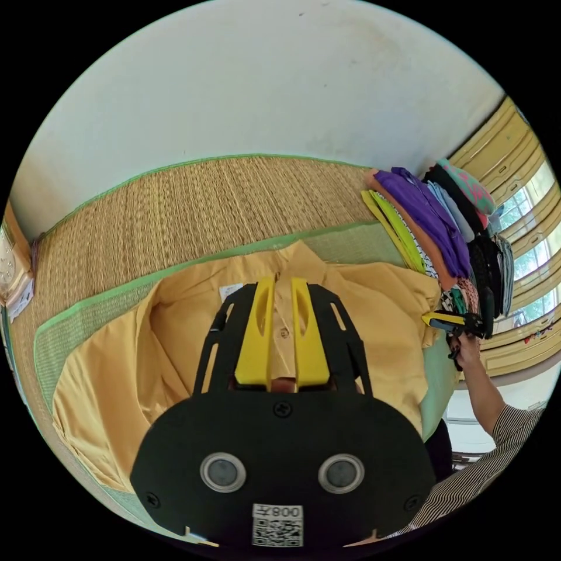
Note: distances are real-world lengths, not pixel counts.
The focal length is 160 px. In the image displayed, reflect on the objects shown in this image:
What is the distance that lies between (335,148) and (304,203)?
28.0 centimetres

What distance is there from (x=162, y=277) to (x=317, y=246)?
27.3cm

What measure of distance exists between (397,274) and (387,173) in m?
0.325

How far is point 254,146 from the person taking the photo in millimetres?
310

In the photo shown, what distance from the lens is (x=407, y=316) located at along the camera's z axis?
300mm

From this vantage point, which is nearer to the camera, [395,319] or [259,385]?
[259,385]

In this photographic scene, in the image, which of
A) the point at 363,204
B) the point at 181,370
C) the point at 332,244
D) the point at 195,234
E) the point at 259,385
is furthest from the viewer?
the point at 363,204

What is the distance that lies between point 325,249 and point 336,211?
13.2 centimetres

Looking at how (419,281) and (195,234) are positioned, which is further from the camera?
(419,281)

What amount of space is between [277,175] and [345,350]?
0.398 m

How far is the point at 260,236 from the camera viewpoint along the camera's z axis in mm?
274

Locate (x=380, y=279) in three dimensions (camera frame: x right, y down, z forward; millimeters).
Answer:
(207, -16, 311)

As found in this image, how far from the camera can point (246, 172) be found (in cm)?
31.1

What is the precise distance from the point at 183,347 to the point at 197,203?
24.4 cm

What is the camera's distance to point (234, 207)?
0.275 m

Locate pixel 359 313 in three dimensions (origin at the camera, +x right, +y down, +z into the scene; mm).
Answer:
(135, 47, 267)

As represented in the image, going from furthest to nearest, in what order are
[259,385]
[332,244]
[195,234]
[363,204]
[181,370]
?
[363,204]
[332,244]
[195,234]
[181,370]
[259,385]

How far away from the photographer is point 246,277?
0.760ft

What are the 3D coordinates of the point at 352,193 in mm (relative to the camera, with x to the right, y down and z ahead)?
(207, -279, 419)

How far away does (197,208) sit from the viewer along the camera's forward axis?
25.1 centimetres

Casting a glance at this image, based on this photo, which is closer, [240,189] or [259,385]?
[259,385]

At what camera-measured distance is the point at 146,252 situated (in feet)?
0.670

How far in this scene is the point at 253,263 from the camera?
9.55 inches
